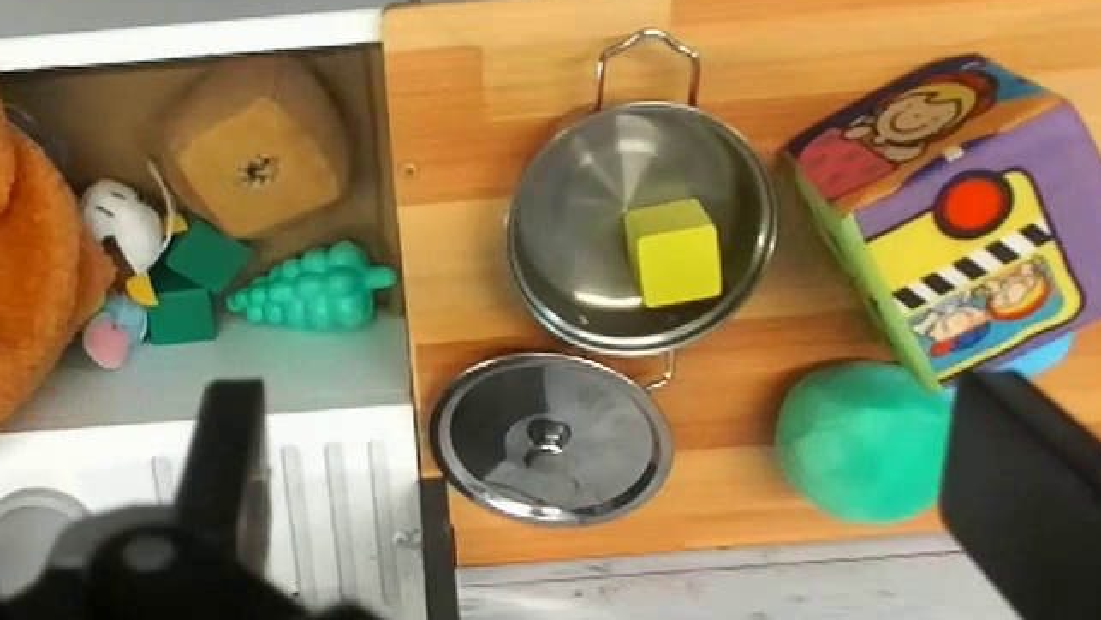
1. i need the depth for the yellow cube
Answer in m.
~0.468 m
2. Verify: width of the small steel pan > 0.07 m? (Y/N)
Y
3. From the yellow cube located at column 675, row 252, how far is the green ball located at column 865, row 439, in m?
~0.099 m
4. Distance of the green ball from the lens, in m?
~0.467 m
